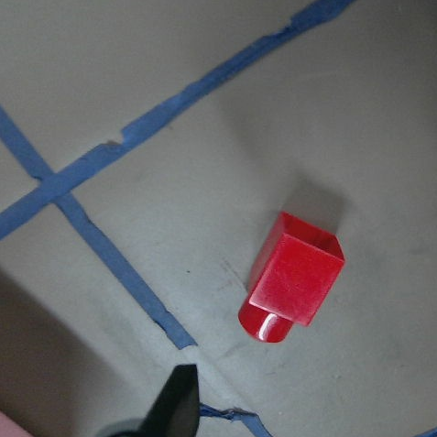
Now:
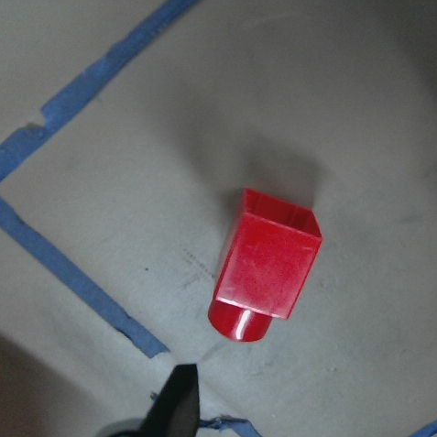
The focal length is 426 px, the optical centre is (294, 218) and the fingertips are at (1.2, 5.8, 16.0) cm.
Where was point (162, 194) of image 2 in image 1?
[210, 210]
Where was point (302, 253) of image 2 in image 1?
[327, 271]
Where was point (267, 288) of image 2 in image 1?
[294, 297]
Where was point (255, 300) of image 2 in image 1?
[282, 307]
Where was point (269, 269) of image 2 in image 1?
[298, 282]
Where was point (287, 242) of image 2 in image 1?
[315, 260]
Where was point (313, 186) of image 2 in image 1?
[339, 215]
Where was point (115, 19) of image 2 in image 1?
[193, 65]
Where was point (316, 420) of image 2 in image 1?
[317, 421]
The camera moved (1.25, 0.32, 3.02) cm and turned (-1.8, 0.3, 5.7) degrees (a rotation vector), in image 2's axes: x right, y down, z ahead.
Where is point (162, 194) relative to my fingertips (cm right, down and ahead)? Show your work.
Match in image 1: (210, 210)
Lens distortion: small
Corrected for the turn = (210, 210) rotated by (1.8, -0.3, -5.7) degrees = (207, 205)
Shift in x = 207 - 162 = 45 px
Pixels from centre = 207 - 294 = -87 px
Depth = (focal length × move right - pixels from centre × move ahead) / shift = (426 × 1.25 - (-87) × 3.02) / 45 = (532.5 - (-262.74)) / 45 = 795.24 / 45 = 17.7 cm
Right of the camera = (x - centre x) × depth / focal length = (162 - 294) × 17.7 / 426 = -5.5 cm
Down from the camera = (y - centre y) × depth / focal length = (194 - 218) × 17.7 / 426 = -1.0 cm
From the fingertips = (right, down, depth) - fingertips = (-5.5, -1.0, 17.7) - (1.2, 5.8, 16.0) = (-6.7, -6.8, 1.7) cm
Between the fingers? no
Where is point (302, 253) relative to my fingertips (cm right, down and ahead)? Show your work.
Match in image 1: (327, 271)
Lens distortion: small
Corrected for the turn = (327, 271) rotated by (1.8, -0.3, -5.7) degrees = (329, 254)
Shift in x = 329 - 302 = 27 px
Pixels from centre = 329 - 294 = 35 px
Depth = (focal length × move right - pixels from centre × move ahead) / shift = (426 × 1.25 - 35 × 3.02) / 27 = (532.5 - 105.7) / 27 = 426.8 / 27 = 15.8 cm
Right of the camera = (x - centre x) × depth / focal length = (302 - 294) × 15.8 / 426 = 0.3 cm
Down from the camera = (y - centre y) × depth / focal length = (253 - 218) × 15.8 / 426 = 1.3 cm
From the fingertips = (right, down, depth) - fingertips = (0.3, 1.3, 15.8) - (1.2, 5.8, 16.0) = (-0.9, -4.5, -0.2) cm
Between the fingers? no
